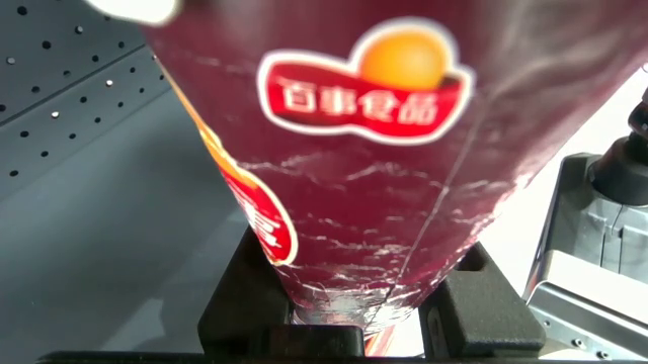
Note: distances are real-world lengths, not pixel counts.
point [53, 221]–point [144, 191] distance: 6.9 centimeters
3D dist point [93, 331] to point [131, 33]: 24.6 centimeters
depth reading for point [94, 46]: 27.1 centimeters
point [624, 251] depth estimate: 41.1 centimeters
far object point [93, 331] vs point [238, 218]: point [238, 218]
distance from camera to point [144, 191]: 28.8 centimeters
